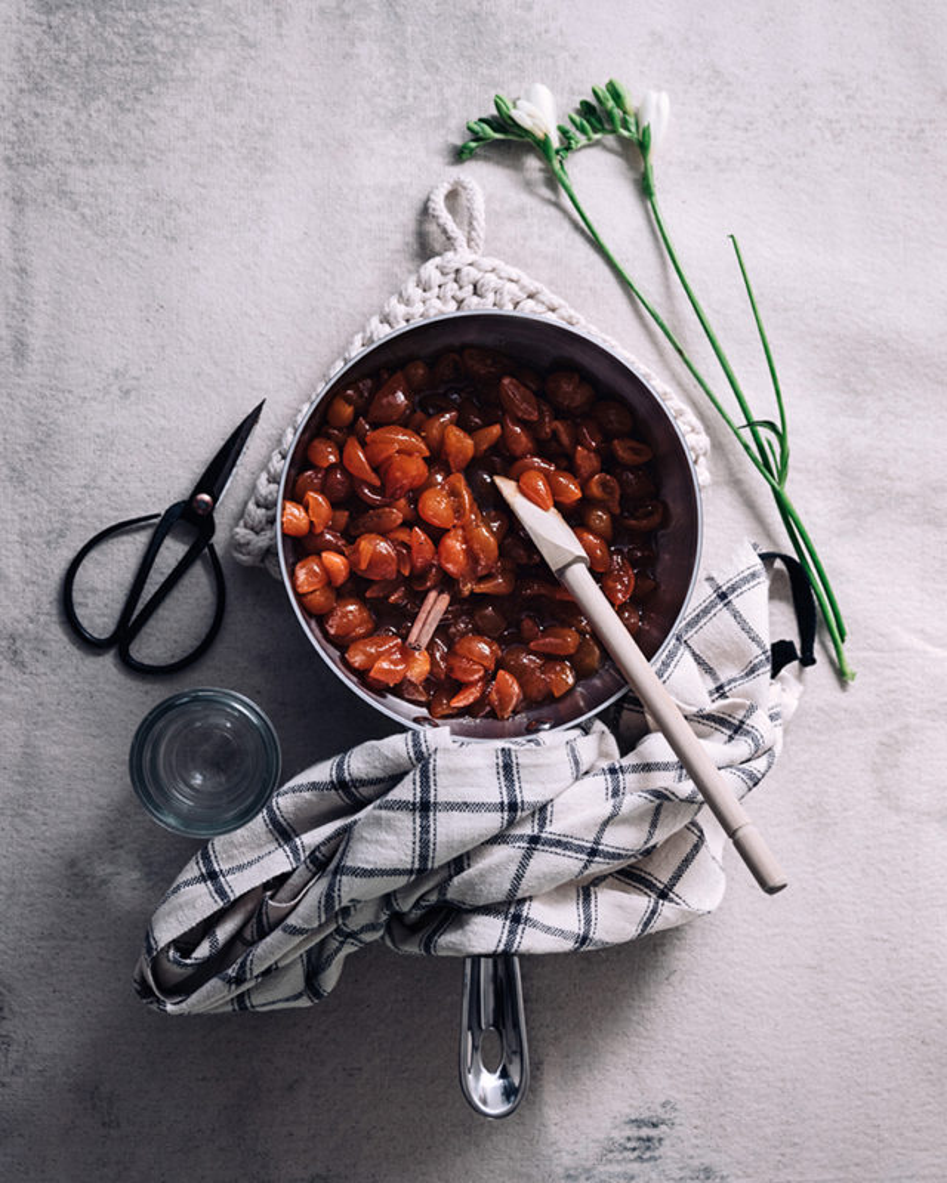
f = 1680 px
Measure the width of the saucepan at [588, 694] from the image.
194mm
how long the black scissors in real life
152mm
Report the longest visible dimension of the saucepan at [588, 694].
403mm
